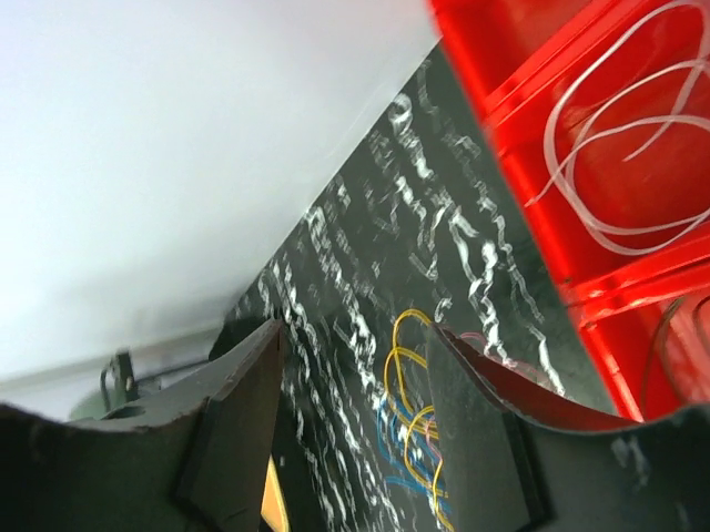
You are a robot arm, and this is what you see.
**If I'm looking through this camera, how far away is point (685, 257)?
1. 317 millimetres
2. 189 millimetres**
2. 189 millimetres

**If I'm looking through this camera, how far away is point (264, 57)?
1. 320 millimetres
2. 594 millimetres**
1. 320 millimetres

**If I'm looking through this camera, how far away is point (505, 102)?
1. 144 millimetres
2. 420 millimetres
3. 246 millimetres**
3. 246 millimetres

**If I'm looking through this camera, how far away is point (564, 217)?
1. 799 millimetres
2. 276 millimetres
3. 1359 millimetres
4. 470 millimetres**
2. 276 millimetres

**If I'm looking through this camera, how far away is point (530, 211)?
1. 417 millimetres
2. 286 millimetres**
2. 286 millimetres

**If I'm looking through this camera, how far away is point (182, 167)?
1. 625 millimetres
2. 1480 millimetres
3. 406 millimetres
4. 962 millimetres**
3. 406 millimetres

